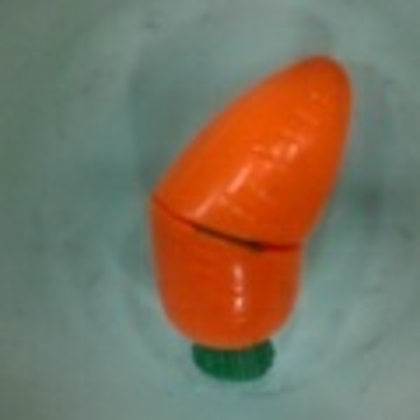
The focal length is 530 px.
What would you say the width of the orange plastic carrot is?
A: 5.8 cm
B: 3.3 cm
B
What is the longest measurement of the orange plastic carrot?
A: 2.9 cm
B: 13.1 cm
C: 1.4 cm
D: 6.2 cm
D
